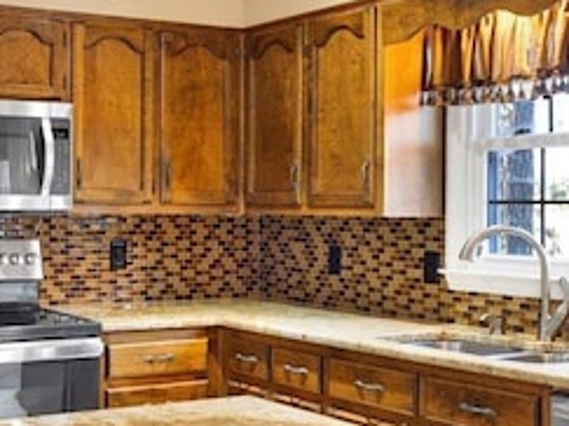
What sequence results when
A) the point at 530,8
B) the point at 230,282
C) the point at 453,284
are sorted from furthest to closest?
the point at 230,282, the point at 453,284, the point at 530,8

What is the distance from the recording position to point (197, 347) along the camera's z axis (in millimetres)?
3979

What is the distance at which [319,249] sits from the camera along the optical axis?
461 cm

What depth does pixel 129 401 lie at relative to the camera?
379 cm

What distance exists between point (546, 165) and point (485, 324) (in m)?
0.60

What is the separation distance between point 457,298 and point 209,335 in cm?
95

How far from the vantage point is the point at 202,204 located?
4.43 meters

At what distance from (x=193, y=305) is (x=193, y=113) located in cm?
84

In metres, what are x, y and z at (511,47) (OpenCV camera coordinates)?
(0.76, -0.56, 3.66)

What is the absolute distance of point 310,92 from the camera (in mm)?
4177

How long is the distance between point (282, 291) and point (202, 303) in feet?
1.35

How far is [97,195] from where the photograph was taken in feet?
13.5

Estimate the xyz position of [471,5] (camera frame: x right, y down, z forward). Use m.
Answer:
(0.61, -0.69, 3.56)

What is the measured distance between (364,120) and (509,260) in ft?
2.40

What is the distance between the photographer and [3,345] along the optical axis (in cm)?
343

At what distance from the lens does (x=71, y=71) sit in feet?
13.3

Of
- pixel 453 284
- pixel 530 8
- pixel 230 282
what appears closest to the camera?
pixel 530 8

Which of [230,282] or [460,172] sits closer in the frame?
[460,172]

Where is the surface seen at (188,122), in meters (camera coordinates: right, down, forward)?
(-0.41, -0.39, 4.39)

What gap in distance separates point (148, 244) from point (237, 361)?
0.85 metres

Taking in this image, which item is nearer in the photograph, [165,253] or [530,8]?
[530,8]

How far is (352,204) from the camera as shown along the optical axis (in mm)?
3989
